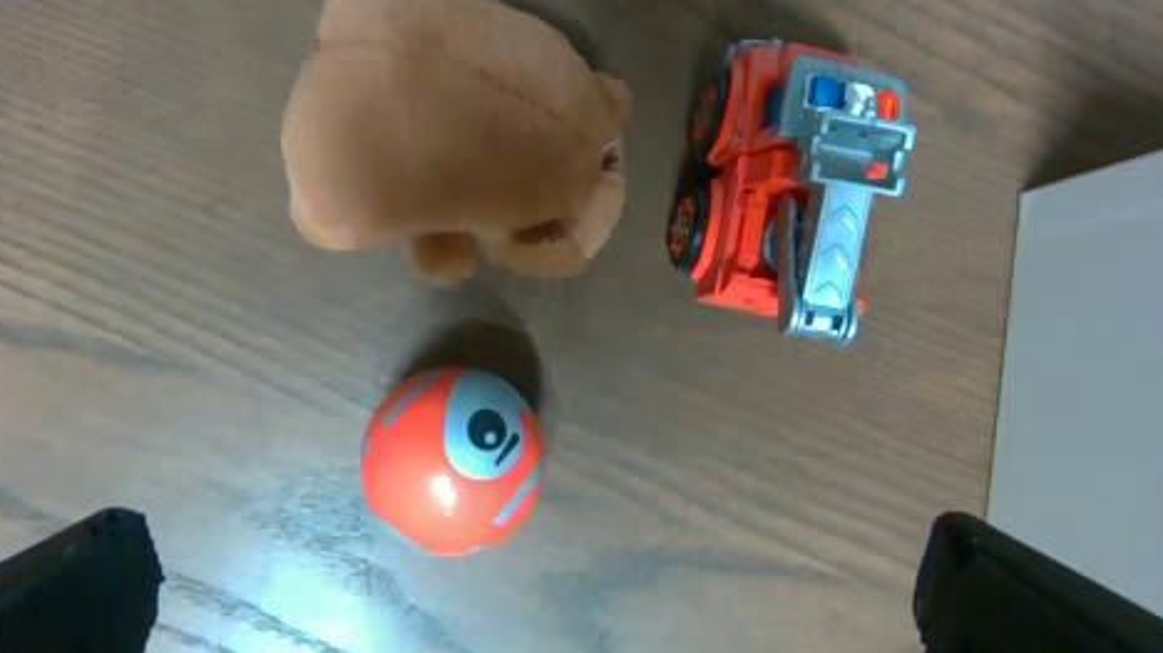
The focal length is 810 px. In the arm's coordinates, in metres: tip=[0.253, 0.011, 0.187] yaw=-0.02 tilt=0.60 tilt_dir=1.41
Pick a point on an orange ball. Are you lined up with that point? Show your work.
Orange ball: pixel (451, 463)
Going straight down, the gripper lands at: (474, 449)
Gap right in the picture ≈ -0.007 m
Gap up in the picture ≈ -0.003 m
Picture right, in the arm's axes = (cos(yaw), sin(yaw)) = (cos(-0.02), sin(-0.02)) = (1.000, -0.020)
Picture up, in the arm's axes = (-sin(yaw), cos(yaw)) = (0.020, 1.000)
Move = gap right × picture right + gap up × picture up = -0.007 × (1.000, -0.020) + (-0.003) × (0.020, 1.000) = (-0.007, -0.003) m
Target = tip + move = (0.253, 0.011) + (-0.007, -0.003) = (0.246, 0.008) m
Distance to move = √((-0.007)² + (-0.003)²) = 0.008 m
Lined up (within 0.02 m)? 0.008 < 0.02, so yes
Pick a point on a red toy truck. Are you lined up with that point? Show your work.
Red toy truck: pixel (798, 142)
Going straight down, the gripper lands at: (474, 449)
Gap right in the picture ≈ 0.092 m
Gap up in the picture ≈ 0.091 m
Picture right, in the arm's axes = (cos(yaw), sin(yaw)) = (cos(-0.02), sin(-0.02)) = (1.000, -0.020)
Picture up, in the arm's axes = (-sin(yaw), cos(yaw)) = (0.020, 1.000)
Move = gap right × picture right + gap up × picture up = 0.092 × (1.000, -0.020) + 0.091 × (0.020, 1.000) = (0.094, 0.089) m
Target = tip + move = (0.253, 0.011) + (0.094, 0.089) = (0.347, 0.100) m
Distance to move = √(0.094² + 0.089²) = 0.129 m
Lined up (within 0.02 m)? 0.129 ≥ 0.02, so no
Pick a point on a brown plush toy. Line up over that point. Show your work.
Brown plush toy: pixel (456, 117)
Going straight down, the gripper lands at: (474, 449)
Gap right in the picture ≈ -0.008 m
Gap up in the picture ≈ 0.090 m
Picture right, in the arm's axes = (cos(yaw), sin(yaw)) = (cos(-0.02), sin(-0.02)) = (1.000, -0.020)
Picture up, in the arm's axes = (-sin(yaw), cos(yaw)) = (0.020, 1.000)
Move = gap right × picture right + gap up × picture up = -0.008 × (1.000, -0.020) + 0.090 × (0.020, 1.000) = (-0.006, 0.090) m
Target = tip + move = (0.253, 0.011) + (-0.006, 0.090) = (0.247, 0.101) m
Distance to move = √((-0.006)² + 0.090²) = 0.090 m
Lined up already (within 0.02 m)? 0.090 ≥ 0.02, so no
